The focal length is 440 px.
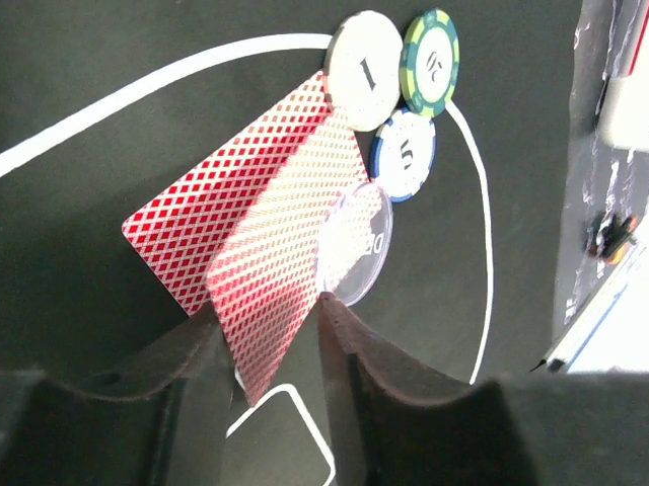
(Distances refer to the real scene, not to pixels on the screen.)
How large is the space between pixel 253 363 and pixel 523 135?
0.210 meters

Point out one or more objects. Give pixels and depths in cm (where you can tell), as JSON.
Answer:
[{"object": "blue chip", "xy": [404, 152], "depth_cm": 18.6}, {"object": "green chip", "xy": [431, 61], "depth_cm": 17.6}, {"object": "white chip", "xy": [363, 71], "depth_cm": 15.6}, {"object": "clear round button", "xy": [358, 238]}, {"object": "red-backed card", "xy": [272, 253], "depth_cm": 13.8}]

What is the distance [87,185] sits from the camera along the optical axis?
106 mm

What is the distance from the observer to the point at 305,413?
0.202 metres

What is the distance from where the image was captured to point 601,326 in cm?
56.2

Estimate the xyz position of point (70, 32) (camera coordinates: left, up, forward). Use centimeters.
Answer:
(5.7, 4.8, 9.4)

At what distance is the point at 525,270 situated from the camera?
0.334 m

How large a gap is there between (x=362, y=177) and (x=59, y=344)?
120 millimetres

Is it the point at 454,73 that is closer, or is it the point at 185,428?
the point at 185,428

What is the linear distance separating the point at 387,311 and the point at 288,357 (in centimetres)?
6.4

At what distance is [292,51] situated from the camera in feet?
0.448

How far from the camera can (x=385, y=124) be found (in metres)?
0.174

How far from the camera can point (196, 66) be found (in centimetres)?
11.6

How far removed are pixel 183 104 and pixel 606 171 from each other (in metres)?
0.388

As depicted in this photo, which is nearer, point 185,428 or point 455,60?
point 185,428

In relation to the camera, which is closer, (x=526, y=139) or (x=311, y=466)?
(x=311, y=466)

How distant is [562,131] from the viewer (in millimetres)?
298

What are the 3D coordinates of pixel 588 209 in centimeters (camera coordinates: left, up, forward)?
(-22.1, 2.8, 38.9)
